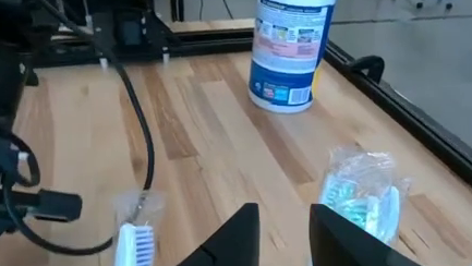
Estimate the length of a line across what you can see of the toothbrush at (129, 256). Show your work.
True size ≈ 1.7 cm
Opposite edges: (116, 255), (153, 258)
Size in the image = sqrt((153 - 116)^2 + (258 - 255)^2) = 37 px
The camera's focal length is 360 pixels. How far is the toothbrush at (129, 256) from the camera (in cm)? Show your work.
Distance = focal length * true size / size in the image = 360 * 1.7 / 37 = 16.5 cm
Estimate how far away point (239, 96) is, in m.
0.581
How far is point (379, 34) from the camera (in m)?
3.430
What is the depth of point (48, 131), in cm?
46.6
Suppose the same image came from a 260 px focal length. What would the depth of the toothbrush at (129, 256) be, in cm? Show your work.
Distance = focal length * true size / size in the image = 260 * 1.7 / 37 = 11.9 cm
